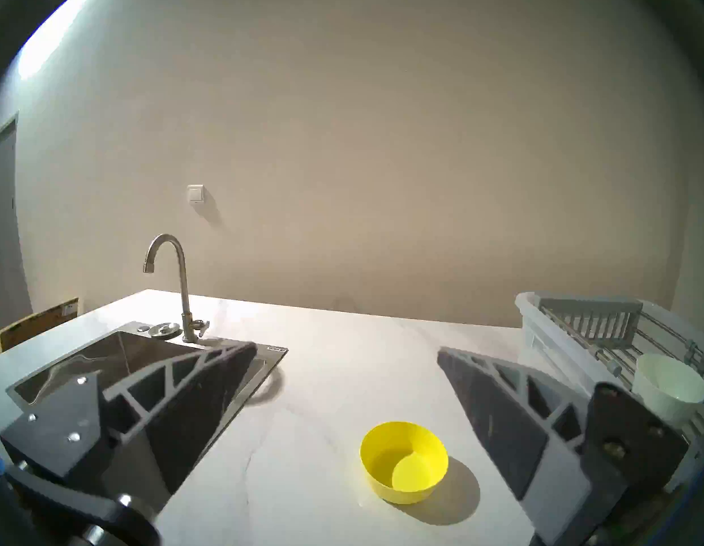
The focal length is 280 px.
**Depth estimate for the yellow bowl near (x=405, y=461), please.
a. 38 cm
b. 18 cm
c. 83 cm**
a

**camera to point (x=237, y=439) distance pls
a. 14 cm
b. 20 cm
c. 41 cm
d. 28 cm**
c

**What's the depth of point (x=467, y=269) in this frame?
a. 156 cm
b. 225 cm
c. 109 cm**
c

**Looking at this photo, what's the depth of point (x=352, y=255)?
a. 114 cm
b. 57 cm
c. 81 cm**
a

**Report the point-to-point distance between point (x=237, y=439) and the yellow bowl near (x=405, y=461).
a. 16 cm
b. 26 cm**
b

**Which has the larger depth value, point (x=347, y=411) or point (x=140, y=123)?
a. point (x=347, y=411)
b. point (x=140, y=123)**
b

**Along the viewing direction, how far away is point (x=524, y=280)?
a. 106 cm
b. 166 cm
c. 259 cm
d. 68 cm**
a

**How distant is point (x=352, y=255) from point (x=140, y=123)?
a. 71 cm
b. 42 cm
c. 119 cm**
c

